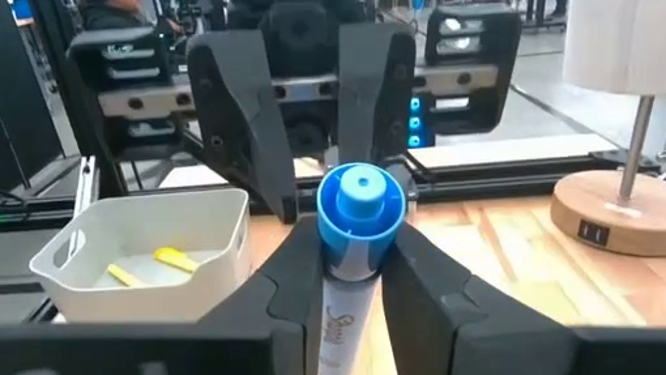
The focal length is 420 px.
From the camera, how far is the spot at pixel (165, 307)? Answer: 41.6 cm
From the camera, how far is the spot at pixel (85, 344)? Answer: 3.4 cm
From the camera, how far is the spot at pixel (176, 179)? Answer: 71.9 cm
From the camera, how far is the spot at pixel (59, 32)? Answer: 49.6 cm
